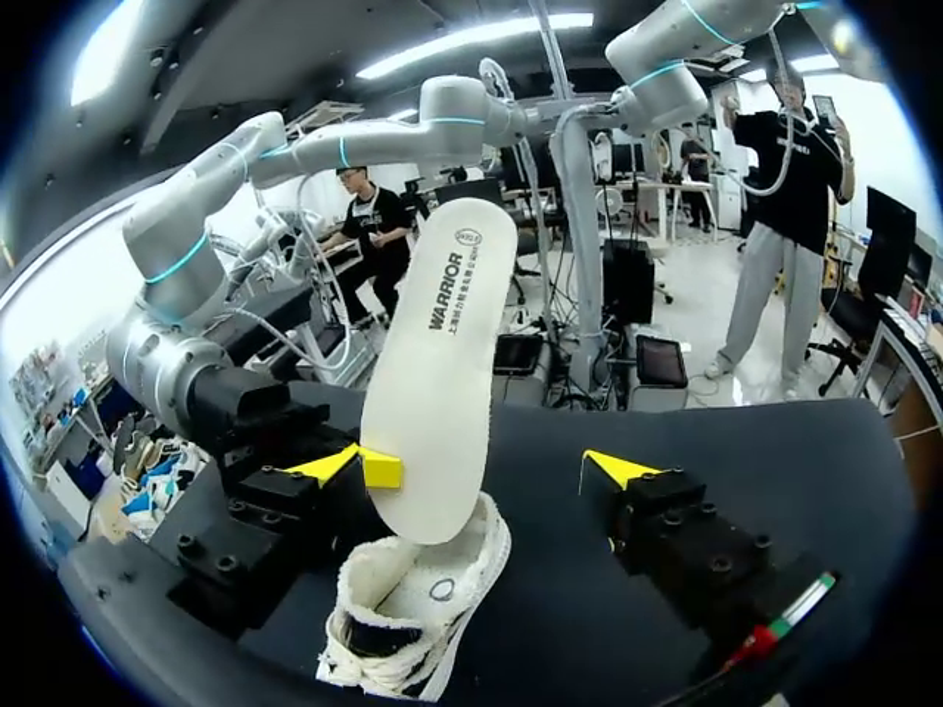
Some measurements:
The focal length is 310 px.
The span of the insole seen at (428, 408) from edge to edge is 74 millimeters.
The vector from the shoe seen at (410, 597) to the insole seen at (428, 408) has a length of 173 millimeters.
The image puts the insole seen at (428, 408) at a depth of 192 millimeters.
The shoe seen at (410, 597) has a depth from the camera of 194 millimeters.
